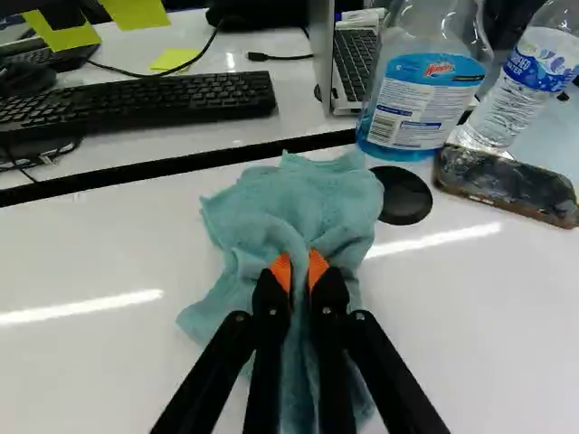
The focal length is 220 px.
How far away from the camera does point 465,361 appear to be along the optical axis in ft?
0.569

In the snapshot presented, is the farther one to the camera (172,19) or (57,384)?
(172,19)

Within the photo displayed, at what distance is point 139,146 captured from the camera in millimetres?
303

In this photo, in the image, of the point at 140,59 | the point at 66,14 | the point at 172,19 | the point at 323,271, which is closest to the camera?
the point at 323,271

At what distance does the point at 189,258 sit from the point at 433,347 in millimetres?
240

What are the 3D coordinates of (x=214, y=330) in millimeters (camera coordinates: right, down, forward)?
(-66, 83, 171)

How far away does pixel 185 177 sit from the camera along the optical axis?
278 millimetres

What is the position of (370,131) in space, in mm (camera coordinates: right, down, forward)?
(90, -116, 267)

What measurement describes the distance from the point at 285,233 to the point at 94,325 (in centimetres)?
19.2

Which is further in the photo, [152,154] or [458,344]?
[152,154]

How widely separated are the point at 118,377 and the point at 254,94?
1.191 feet

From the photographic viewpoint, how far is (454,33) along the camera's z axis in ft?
0.584

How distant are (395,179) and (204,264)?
0.244 m

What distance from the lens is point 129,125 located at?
1.024 ft

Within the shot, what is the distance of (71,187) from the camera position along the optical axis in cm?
27.6

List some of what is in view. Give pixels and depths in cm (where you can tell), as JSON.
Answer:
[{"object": "round black disc", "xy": [403, 196], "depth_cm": 25.7}, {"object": "green towel", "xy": [298, 198]}]

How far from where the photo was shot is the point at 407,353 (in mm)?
178

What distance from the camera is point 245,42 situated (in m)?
0.470
